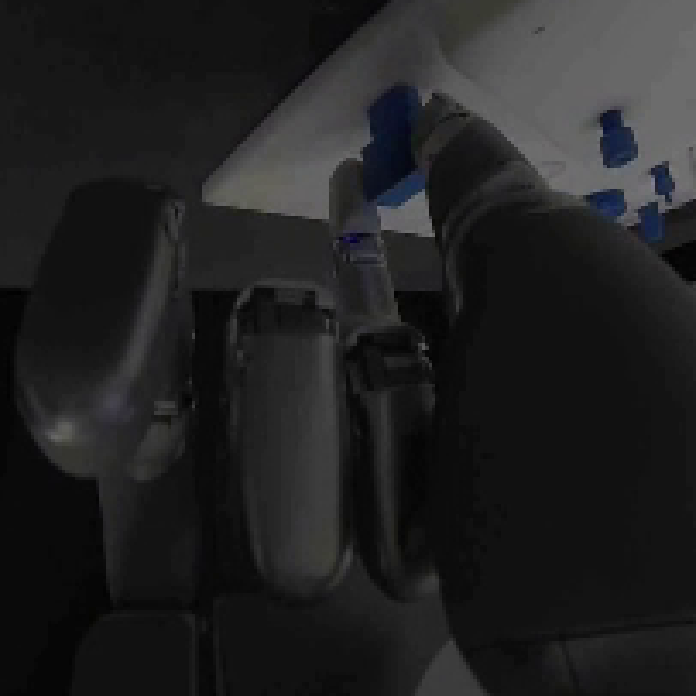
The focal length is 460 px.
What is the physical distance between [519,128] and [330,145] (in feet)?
0.248

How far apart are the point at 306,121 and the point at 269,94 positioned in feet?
0.047

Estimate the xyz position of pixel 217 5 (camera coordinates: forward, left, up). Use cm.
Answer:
(10.1, 3.6, 6.6)

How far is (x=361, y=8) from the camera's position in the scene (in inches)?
4.29

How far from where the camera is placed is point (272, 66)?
0.126 metres

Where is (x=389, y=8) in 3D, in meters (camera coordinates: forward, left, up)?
(0.105, -0.008, 0.070)

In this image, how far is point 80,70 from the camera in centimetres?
11.0

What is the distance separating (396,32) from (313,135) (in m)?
0.049

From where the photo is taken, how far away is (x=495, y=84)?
0.367ft

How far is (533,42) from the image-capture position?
0.096 meters

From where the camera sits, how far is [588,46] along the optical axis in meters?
0.098

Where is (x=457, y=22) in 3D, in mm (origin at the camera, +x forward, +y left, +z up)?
(95, -24, 62)

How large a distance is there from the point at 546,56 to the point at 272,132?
0.088 metres

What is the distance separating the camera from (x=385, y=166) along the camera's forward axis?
0.132m

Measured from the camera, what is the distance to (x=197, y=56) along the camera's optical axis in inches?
4.56

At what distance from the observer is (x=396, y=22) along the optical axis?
10.5 cm
